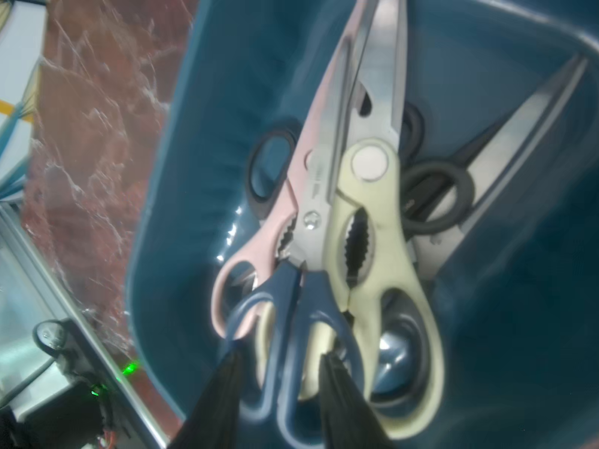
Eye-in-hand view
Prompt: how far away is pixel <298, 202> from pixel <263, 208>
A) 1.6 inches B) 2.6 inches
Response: A

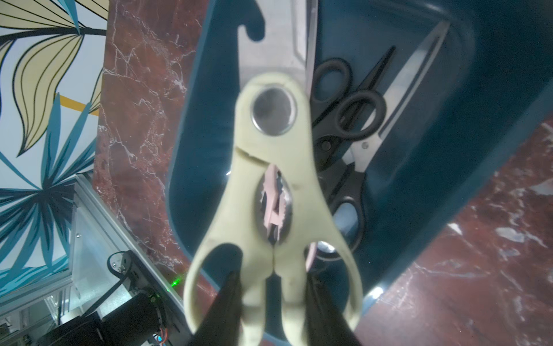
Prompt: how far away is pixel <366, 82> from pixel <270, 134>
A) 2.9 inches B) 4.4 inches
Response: B

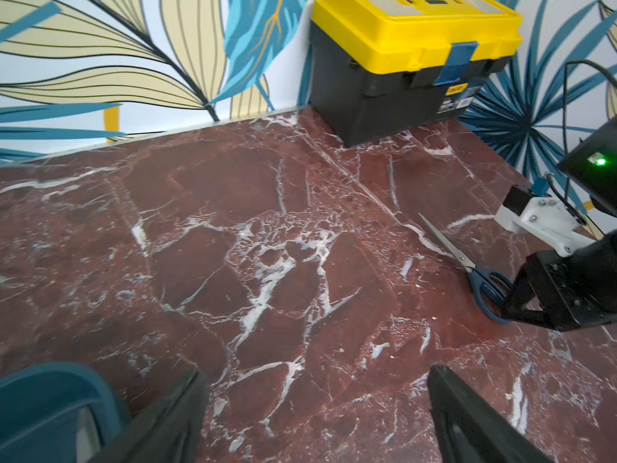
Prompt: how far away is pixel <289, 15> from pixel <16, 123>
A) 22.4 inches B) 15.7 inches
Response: B

